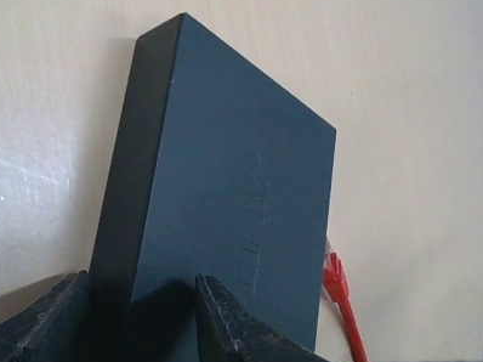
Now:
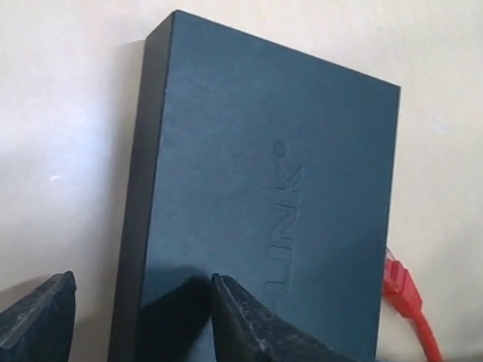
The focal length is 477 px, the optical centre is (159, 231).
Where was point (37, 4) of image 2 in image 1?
[143, 6]
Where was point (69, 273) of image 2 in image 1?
moved
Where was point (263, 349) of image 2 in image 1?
on the gripper
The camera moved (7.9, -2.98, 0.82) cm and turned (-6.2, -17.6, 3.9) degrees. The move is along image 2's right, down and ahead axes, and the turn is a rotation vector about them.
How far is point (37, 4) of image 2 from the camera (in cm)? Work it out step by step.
In image 1: (143, 6)
Lens distortion: small
Without the rotation = (143, 6) rotated by (6.2, 17.6, -3.9) degrees = (278, -74)
Parallax in x = 278 - 37 = 241 px
Pixels from centre = 278 - 159 = 119 px
Depth = (focal length * move right - pixels from centre * move ahead) / parallax = (477 * 7.9 - 119 * 0.82) / 241 = (3768.3 - 97.58) / 241 = 3670.72 / 241 = 15.2 cm
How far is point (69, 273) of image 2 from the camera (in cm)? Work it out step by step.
In image 1: it moved, so can't triangulate
Depth by eye ≈ 14.7 cm
